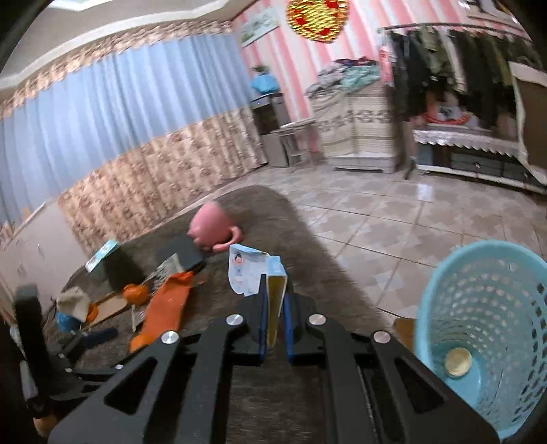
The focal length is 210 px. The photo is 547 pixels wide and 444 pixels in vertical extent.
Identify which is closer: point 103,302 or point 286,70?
point 103,302

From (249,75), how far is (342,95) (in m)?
1.786

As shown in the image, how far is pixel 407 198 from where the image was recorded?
1.236 metres

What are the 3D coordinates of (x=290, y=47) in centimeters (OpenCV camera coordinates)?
(19.2, -220.9, 193.4)

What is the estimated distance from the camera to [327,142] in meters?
1.937

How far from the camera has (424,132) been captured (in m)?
1.274

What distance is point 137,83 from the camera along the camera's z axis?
165.9cm

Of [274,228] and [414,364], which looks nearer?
[414,364]

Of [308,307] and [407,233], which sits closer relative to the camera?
[308,307]

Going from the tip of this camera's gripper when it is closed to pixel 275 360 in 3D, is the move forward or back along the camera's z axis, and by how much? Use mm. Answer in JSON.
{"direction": "forward", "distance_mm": 28}

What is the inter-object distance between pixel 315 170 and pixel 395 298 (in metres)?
1.803

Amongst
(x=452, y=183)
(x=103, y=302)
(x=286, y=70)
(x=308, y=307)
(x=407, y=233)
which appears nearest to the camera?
(x=308, y=307)

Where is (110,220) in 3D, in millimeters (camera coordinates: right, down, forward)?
(-1851, -43, 1844)

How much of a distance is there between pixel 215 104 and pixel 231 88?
36.2 centimetres

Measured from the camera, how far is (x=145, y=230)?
2170 mm

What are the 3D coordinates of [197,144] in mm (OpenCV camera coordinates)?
(-972, -1008, 2399)

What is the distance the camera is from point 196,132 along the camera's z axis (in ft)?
7.712

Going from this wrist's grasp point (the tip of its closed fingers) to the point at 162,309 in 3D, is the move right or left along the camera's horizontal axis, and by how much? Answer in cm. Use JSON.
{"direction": "left", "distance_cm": 14.5}

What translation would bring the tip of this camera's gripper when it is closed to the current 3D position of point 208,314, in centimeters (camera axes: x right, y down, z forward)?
(-8.0, 7.1, 9.8)

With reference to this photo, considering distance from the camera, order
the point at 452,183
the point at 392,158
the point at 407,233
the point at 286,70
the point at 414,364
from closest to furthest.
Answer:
the point at 414,364 → the point at 407,233 → the point at 452,183 → the point at 392,158 → the point at 286,70

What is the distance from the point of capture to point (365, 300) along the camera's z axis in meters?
0.197

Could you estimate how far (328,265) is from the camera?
0.839 feet

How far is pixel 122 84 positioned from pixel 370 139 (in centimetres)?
272.6

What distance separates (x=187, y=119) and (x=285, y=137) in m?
1.278

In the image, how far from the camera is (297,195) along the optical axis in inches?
70.33

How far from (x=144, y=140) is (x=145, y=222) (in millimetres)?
963

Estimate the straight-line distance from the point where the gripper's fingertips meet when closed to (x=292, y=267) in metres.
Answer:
0.136
